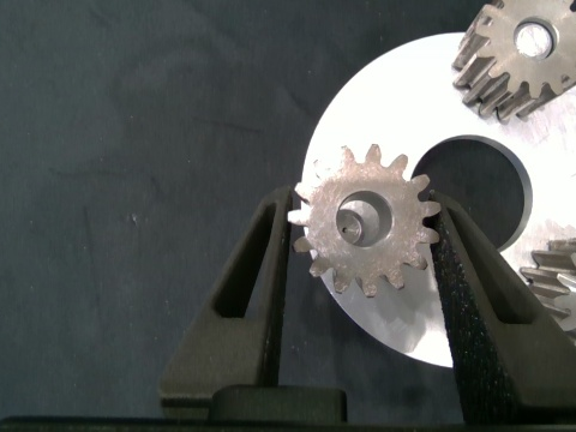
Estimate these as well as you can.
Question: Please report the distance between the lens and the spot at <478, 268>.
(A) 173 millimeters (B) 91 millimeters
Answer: B

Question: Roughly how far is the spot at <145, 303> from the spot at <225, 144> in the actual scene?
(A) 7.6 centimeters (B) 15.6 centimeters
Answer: A

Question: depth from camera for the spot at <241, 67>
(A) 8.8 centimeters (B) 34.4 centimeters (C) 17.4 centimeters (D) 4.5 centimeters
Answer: C

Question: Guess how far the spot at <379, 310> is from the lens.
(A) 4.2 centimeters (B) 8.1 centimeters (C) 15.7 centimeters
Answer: C

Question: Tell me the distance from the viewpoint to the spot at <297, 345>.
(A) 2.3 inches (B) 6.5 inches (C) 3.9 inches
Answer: B

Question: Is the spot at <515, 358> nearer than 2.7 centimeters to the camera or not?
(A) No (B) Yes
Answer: A

